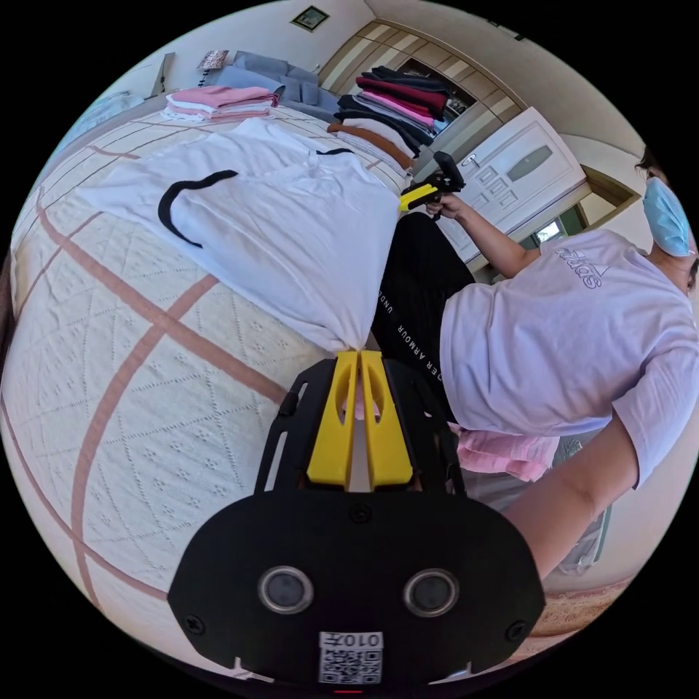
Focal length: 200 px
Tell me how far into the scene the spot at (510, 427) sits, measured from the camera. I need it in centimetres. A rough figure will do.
34 cm.
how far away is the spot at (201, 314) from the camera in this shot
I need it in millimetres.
131 mm.
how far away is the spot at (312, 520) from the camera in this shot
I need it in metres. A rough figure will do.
0.04 m.
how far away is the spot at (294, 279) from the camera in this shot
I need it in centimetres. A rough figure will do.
18 cm.
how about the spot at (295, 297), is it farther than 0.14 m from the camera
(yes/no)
Yes.
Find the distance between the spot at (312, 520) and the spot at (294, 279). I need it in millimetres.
186 mm.
